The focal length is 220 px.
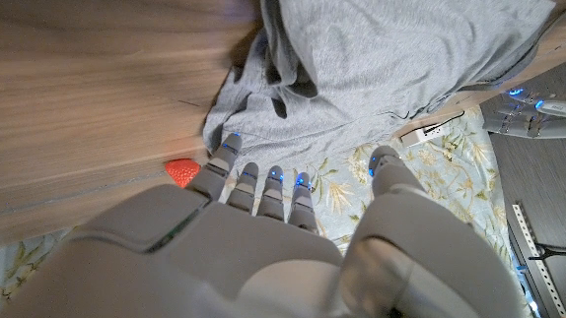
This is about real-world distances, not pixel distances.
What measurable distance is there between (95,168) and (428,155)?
1032mm

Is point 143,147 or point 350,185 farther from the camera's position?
point 350,185

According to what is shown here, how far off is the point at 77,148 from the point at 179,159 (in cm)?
12.6

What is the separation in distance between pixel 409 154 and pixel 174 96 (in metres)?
0.905

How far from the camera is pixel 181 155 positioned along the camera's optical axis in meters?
0.337

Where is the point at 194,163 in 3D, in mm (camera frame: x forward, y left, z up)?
(366, 143, -8)

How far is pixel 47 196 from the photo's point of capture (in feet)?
1.044

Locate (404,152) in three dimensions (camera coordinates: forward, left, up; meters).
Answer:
(0.869, -0.491, 0.025)

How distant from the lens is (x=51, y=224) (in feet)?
1.476

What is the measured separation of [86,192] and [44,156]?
0.152 m

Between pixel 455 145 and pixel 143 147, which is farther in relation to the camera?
pixel 455 145

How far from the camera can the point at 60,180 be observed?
0.284 m

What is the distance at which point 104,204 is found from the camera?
1.434ft

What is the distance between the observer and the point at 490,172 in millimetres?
921

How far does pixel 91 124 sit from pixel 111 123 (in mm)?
14

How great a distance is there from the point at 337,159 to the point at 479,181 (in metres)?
0.674

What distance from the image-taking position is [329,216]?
69.9 centimetres

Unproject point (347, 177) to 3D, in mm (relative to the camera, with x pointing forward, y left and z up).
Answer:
(746, -223, -60)

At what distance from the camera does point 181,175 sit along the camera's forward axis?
1.101 ft

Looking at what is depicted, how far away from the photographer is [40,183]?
275 millimetres
